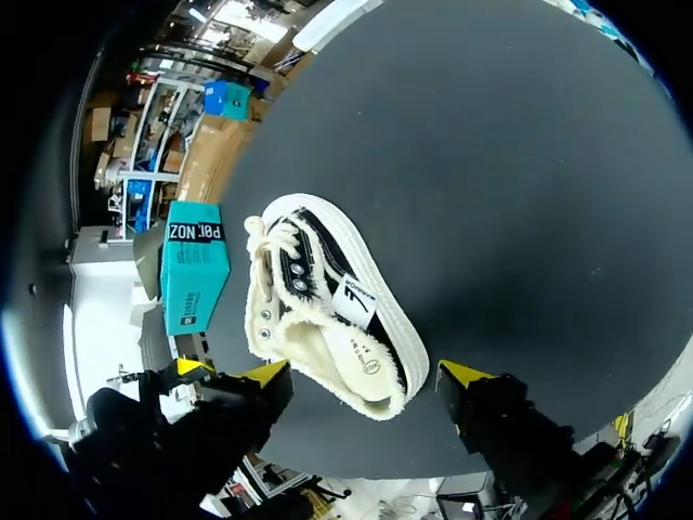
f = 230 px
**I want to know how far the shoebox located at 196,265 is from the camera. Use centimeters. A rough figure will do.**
Roughly 38 cm from the viewpoint.

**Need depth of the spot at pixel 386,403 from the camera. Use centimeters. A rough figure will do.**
Looks like 17 cm.

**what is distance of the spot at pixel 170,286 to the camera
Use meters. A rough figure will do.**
It's roughly 0.35 m from the lens.

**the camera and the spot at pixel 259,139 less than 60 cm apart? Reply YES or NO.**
YES.

